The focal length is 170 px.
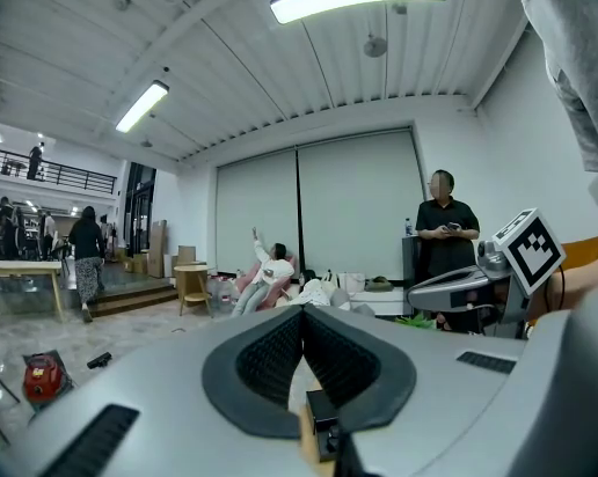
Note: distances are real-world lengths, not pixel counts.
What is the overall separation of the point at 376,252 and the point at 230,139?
3066mm

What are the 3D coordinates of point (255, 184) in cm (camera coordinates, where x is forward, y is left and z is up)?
(289.9, 75.7, 92.7)

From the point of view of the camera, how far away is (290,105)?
2.036 m

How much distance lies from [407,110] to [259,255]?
9.780ft

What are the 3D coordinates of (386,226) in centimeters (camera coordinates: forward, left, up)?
(218.4, -116.0, 14.7)

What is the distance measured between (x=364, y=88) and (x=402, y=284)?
2595mm

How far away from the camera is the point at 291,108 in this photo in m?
2.095

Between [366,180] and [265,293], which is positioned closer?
[265,293]

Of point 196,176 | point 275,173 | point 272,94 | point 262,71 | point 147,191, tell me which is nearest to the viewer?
point 262,71

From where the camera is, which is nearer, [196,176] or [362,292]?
[362,292]

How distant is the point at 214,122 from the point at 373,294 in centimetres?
335.2

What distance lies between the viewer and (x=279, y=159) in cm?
272.9

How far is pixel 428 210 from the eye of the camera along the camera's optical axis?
52.78 inches

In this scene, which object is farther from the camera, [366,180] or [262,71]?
[366,180]

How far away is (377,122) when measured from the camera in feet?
6.372

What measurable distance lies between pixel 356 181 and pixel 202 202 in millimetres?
2810

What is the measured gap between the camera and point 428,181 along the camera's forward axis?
1.805 m

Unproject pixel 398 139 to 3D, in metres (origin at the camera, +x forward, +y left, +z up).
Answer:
(2.069, -1.422, 1.390)

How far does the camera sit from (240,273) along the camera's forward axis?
2820 millimetres

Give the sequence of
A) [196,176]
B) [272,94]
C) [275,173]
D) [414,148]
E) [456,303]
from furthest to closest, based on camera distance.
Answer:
[196,176] → [275,173] → [414,148] → [272,94] → [456,303]

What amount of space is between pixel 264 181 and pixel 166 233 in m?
2.782

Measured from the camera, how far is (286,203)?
8.829 ft

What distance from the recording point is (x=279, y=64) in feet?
4.361
